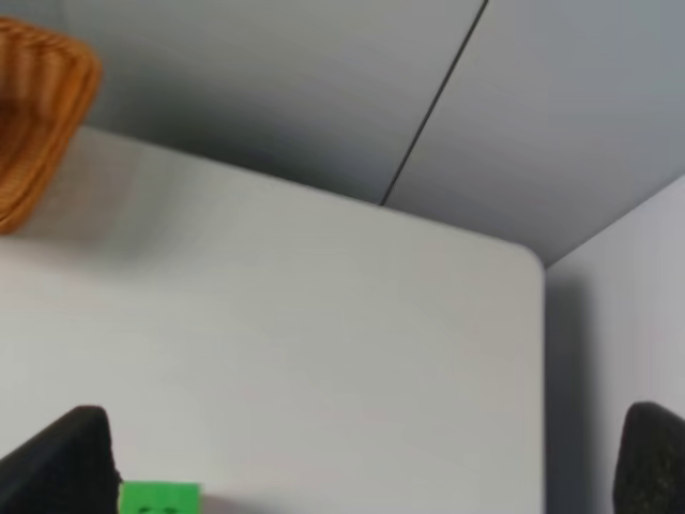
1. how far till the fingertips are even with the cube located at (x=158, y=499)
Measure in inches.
Approximately 10.1 inches.
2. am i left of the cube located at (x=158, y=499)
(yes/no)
No.
